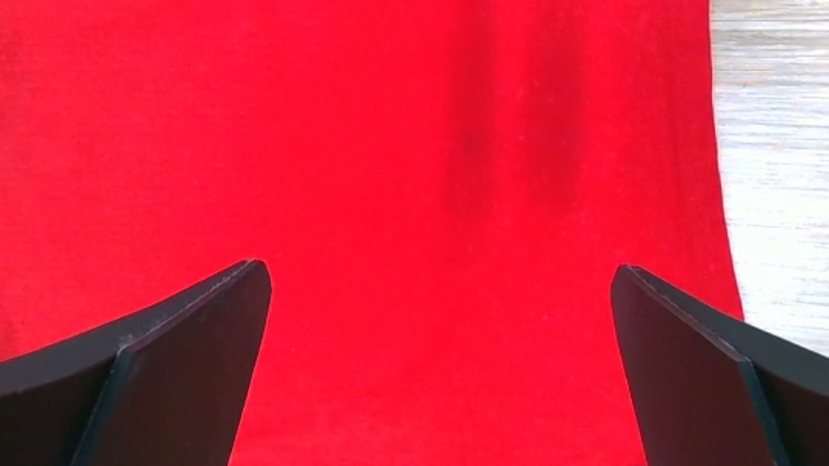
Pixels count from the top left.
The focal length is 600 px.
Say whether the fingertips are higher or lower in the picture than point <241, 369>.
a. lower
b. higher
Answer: b. higher
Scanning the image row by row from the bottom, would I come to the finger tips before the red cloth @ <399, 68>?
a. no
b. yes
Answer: b. yes
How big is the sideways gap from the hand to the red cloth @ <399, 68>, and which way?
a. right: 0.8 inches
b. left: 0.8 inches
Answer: b. left: 0.8 inches
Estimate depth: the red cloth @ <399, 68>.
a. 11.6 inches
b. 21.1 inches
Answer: a. 11.6 inches
